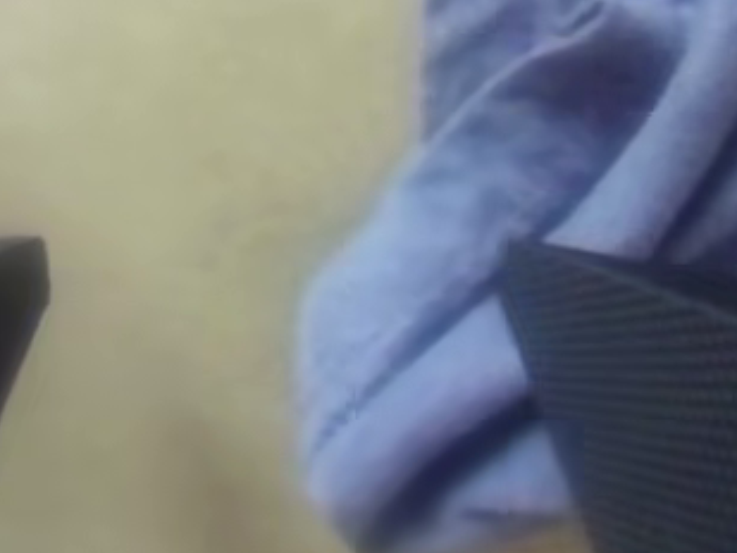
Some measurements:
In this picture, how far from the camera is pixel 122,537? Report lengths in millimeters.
153 mm
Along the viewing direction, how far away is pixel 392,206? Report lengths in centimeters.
11.8 cm
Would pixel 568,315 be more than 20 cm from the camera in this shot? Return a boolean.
False
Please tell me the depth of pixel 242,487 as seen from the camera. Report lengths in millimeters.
148 mm
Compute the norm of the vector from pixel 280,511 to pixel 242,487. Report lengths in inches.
0.3 in
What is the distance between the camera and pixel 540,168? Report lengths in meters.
0.112 m
